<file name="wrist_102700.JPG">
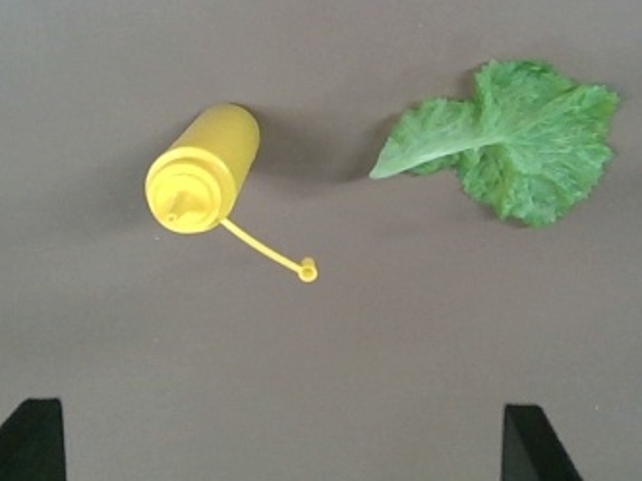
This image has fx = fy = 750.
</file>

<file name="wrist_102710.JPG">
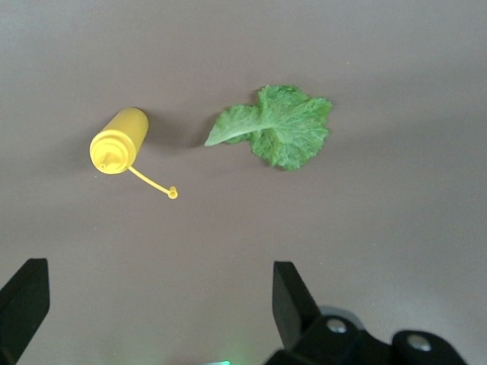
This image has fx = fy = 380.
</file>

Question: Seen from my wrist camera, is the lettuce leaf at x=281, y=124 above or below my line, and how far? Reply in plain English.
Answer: Move 2.9 cm up.

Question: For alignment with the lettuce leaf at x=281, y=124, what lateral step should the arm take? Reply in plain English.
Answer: My estimate is 13.7 cm to the right.

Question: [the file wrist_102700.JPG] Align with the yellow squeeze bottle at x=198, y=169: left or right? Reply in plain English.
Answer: The yellow squeeze bottle at x=198, y=169? left.

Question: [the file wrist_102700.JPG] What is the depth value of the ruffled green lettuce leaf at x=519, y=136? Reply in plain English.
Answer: 50.9 cm or so.

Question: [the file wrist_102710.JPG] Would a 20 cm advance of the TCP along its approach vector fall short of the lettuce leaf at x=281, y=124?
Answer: yes

